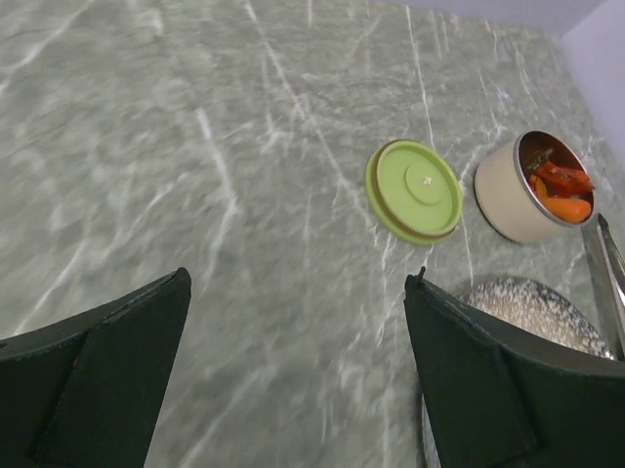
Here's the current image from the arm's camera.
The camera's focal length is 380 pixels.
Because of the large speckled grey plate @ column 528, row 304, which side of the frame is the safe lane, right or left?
left
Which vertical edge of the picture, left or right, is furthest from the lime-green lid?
left
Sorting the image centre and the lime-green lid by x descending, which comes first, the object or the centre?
the object
